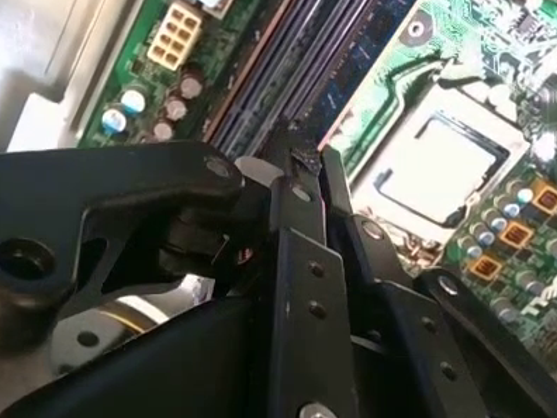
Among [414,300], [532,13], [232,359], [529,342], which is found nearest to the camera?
[232,359]

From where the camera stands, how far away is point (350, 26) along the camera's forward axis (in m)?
0.172

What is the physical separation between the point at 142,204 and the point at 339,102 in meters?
0.091

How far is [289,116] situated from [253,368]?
0.121m

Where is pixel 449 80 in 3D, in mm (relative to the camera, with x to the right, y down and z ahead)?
(59, -44, 190)

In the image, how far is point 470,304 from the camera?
0.116 m

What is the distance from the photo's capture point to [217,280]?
11.3cm

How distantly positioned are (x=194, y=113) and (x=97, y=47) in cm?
4.4

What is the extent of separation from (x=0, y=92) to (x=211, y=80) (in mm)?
84

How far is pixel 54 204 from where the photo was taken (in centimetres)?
8.0

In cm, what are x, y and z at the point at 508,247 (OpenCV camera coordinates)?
(9.4, 1.5, 22.6)

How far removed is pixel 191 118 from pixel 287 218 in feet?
0.282

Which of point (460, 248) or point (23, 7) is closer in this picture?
point (23, 7)

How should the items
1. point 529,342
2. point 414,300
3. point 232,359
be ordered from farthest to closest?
point 529,342 > point 414,300 > point 232,359

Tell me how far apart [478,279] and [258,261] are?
0.161 m

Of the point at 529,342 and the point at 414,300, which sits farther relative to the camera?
the point at 529,342

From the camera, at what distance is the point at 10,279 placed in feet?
0.216

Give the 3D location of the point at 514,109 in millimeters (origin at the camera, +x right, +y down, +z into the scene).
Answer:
(84, -36, 196)

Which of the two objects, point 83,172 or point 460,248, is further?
point 460,248

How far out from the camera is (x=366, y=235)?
0.124 meters

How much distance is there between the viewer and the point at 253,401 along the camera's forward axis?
0.068m

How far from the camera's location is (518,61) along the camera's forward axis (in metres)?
0.189

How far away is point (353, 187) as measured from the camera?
20.7 centimetres
